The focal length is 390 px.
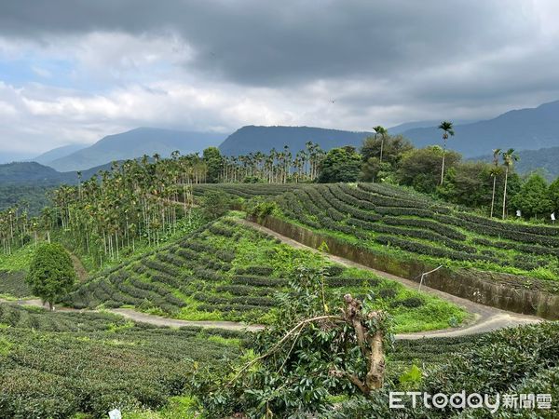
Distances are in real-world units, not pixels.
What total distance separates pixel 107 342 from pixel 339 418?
17632mm

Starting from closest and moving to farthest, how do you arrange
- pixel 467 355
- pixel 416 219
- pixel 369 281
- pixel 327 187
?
pixel 467 355 → pixel 369 281 → pixel 416 219 → pixel 327 187

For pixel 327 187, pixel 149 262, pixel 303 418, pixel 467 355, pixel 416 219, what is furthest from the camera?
pixel 327 187

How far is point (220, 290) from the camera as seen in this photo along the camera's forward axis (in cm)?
4053

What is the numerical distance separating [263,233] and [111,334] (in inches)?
1001

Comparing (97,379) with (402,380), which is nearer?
(402,380)

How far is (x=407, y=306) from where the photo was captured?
31938 mm

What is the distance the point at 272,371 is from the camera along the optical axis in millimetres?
7375

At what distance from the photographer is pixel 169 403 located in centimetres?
1206

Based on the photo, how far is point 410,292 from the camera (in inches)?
1305

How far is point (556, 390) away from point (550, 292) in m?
28.4

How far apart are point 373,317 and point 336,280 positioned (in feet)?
97.5

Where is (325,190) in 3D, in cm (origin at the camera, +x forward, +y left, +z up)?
(6016, -716, 297)

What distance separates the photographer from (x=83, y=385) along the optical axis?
10.7m

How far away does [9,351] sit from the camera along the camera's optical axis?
13.5m

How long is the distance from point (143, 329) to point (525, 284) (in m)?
31.0

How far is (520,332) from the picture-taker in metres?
8.96

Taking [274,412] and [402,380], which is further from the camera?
[402,380]

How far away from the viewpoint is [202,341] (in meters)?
27.1

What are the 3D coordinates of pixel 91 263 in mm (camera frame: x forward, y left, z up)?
(73812, 35781, -10388)

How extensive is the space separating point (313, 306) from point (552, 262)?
32671 millimetres

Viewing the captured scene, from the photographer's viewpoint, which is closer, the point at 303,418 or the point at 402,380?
the point at 303,418

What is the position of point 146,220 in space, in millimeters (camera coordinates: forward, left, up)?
(77312, 26504, -2139)
